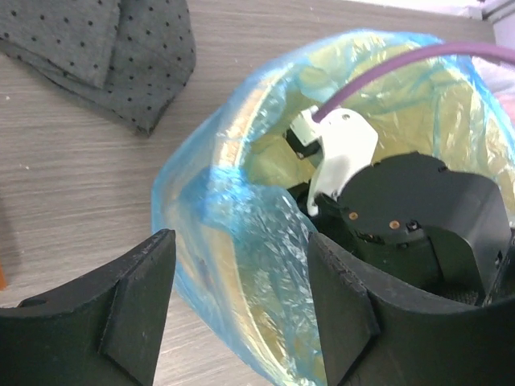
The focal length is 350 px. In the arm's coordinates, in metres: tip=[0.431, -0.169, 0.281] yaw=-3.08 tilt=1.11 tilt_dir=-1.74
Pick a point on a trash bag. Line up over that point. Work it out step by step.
Trash bag: at (224, 201)
Spot straight below the gripper: (233, 238)
Error right in the picture ≈ -0.004 m
Error up in the picture ≈ 0.017 m
Picture right, in the arm's axes = (cos(yaw), sin(yaw)) = (cos(-3.08), sin(-3.08)) = (-0.998, -0.062)
Picture up, in the arm's axes = (-sin(yaw), cos(yaw)) = (0.062, -0.998)
Move = error right × picture right + error up × picture up = -0.004 × (-0.998, -0.062) + 0.017 × (0.062, -0.998) = (0.005, -0.017) m
New position = tip + move = (0.431, -0.169) + (0.005, -0.017) = (0.436, -0.186) m
Distance to move = √(0.005² + (-0.017)²) = 0.018 m
Already lined up (within 0.02 m)? 0.018 < 0.02, so yes
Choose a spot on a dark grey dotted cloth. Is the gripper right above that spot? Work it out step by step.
Dark grey dotted cloth: at (109, 47)
Spot straight below the gripper: (233, 238)
Error right in the picture ≈ -0.056 m
Error up in the picture ≈ 0.193 m
Picture right, in the arm's axes = (cos(yaw), sin(yaw)) = (cos(-3.08), sin(-3.08)) = (-0.998, -0.062)
Picture up, in the arm's axes = (-sin(yaw), cos(yaw)) = (0.062, -0.998)
Move = error right × picture right + error up × picture up = -0.056 × (-0.998, -0.062) + 0.193 × (0.062, -0.998) = (0.068, -0.189) m
New position = tip + move = (0.431, -0.169) + (0.068, -0.189) = (0.499, -0.358) m
Distance to move = √(0.068² + (-0.189)²) = 0.201 m
Lined up (within 0.02 m)? 0.201 ≥ 0.02, so no
